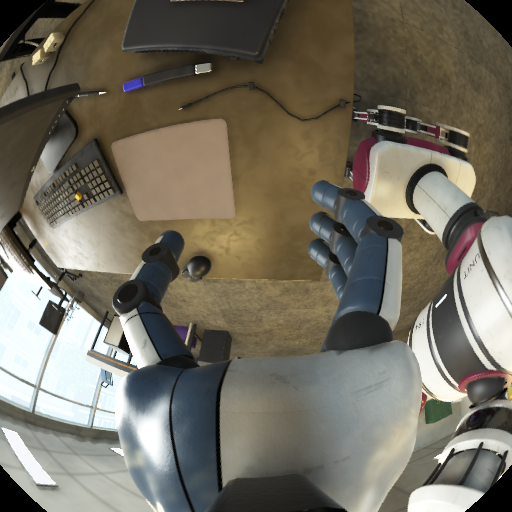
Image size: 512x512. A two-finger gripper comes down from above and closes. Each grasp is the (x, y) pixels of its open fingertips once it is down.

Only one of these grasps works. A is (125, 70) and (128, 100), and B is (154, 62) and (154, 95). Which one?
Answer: B

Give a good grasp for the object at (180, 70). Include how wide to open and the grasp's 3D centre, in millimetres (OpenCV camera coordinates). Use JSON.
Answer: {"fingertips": [[165, 64], [167, 87]], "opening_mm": 44, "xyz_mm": [-144, -289, 203]}

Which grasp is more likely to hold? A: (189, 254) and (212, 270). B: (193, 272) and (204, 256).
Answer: A

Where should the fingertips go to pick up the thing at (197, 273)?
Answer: [[182, 265], [213, 267]]

